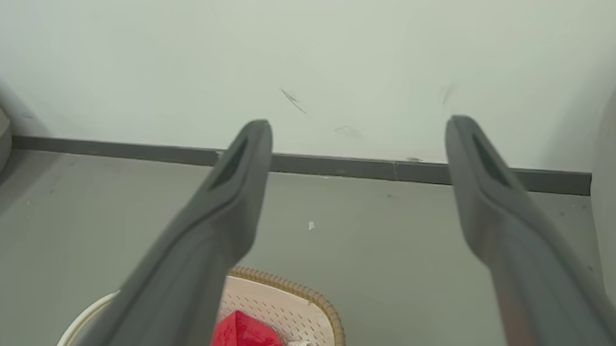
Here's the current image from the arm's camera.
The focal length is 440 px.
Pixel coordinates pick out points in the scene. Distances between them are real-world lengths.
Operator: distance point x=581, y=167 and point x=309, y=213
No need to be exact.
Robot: About 42 centimeters.
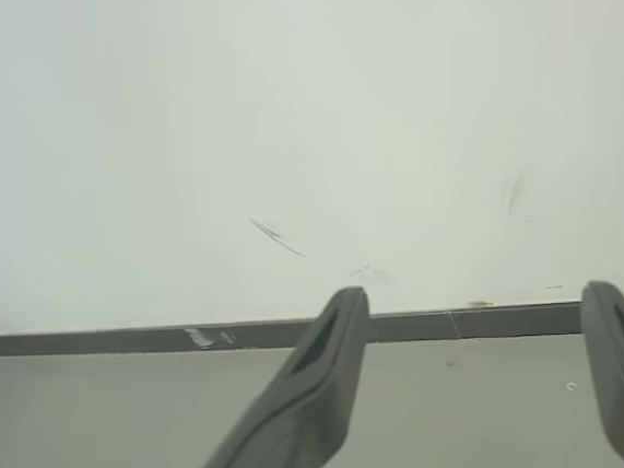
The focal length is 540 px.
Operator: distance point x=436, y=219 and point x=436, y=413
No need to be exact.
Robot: About 20 centimeters.
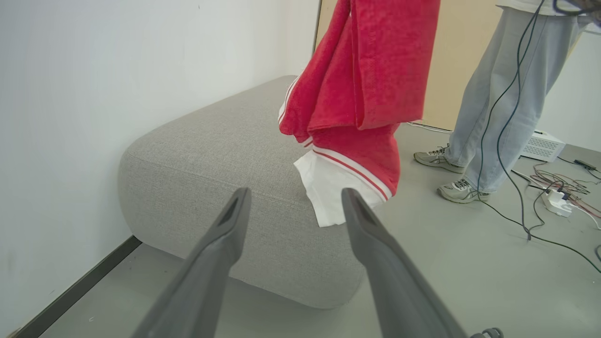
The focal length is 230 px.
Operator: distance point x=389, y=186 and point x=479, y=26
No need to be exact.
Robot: About 156 centimeters.
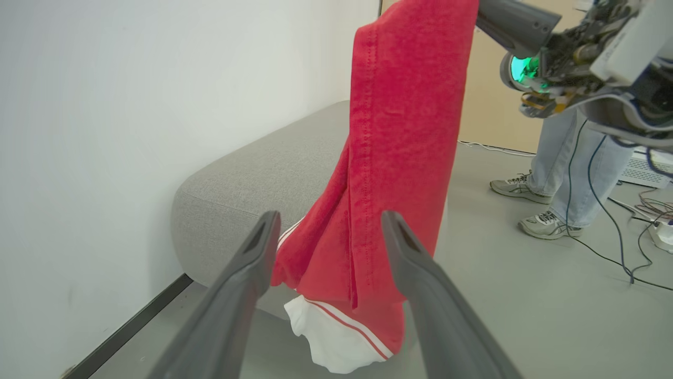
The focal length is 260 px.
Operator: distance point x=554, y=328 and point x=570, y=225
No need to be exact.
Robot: About 47 centimeters.
